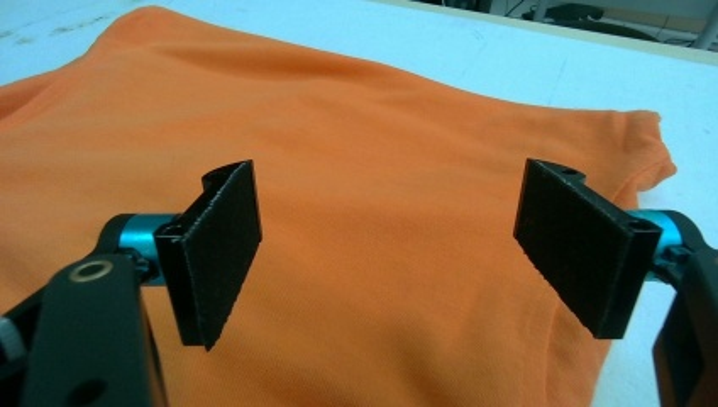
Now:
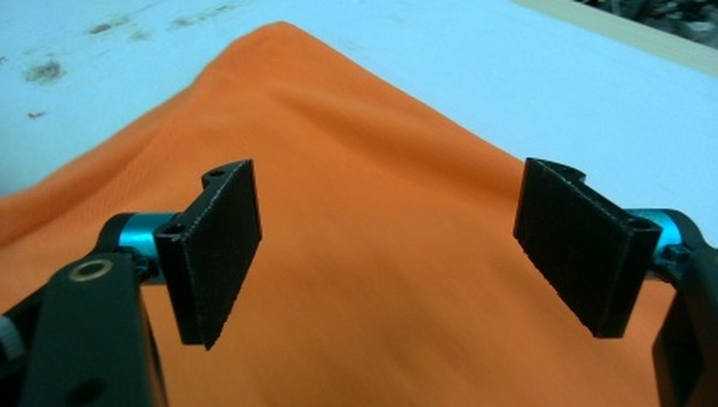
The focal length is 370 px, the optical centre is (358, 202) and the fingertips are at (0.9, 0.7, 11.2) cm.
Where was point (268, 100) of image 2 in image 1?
[161, 54]
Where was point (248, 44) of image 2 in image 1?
[128, 20]
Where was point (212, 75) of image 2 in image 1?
[102, 42]
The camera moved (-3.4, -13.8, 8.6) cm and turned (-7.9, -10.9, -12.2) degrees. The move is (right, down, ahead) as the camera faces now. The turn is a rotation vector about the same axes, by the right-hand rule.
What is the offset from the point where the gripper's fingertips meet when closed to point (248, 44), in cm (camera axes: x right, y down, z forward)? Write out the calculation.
Same point in image 1: (128, 20)
Lens distortion: small
Corrected for the turn = (128, 20) rotated by (7.9, 10.9, 12.2) degrees = (248, -67)
Disparity in y = -67 - 44 = -111 px
Pixels from centre = -67 - 202 = -269 px
Depth = (focal length * move down - pixels from centre * move ahead) / disparity = (370 * (-13.8) - (-269) * 8.6) / (-111) = (-5106 - (-2313.4)) / (-111) = -2792.6 / (-111) = 25.2 cm
Right of the camera ~ -7.6 cm
Down from the camera ~ -10.9 cm
From the fingertips = (right, down, depth) - fingertips = (-7.6, -10.9, 25.2) - (0.9, 0.7, 11.2) = (-8.5, -11.6, 14.0) cm
Would the fingertips close on that exact spot? no
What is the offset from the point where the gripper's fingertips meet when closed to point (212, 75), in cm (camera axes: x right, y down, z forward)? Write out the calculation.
Same point in image 1: (102, 42)
Lens distortion: small
Corrected for the turn = (102, 42) rotated by (7.9, 10.9, 12.2) degrees = (222, -46)
Disparity in y = -46 - 75 = -121 px
Pixels from centre = -46 - 202 = -248 px
Depth = (focal length * move down - pixels from centre * move ahead) / disparity = (370 * (-13.8) - (-248) * 8.6) / (-121) = (-5106 - (-2132.8)) / (-121) = -2973.2 / (-121) = 24.6 cm
Right of the camera = (x - centre x) * depth / focal length = (212 - 358) * 24.6 / 370 = -9.7 cm
Down from the camera = (y - centre y) * depth / focal length = (75 - 202) * 24.6 / 370 = -8.4 cm
From the fingertips = (right, down, depth) - fingertips = (-9.7, -8.4, 24.6) - (0.9, 0.7, 11.2) = (-10.6, -9.1, 13.4) cm
Would the fingertips close on that exact spot? no
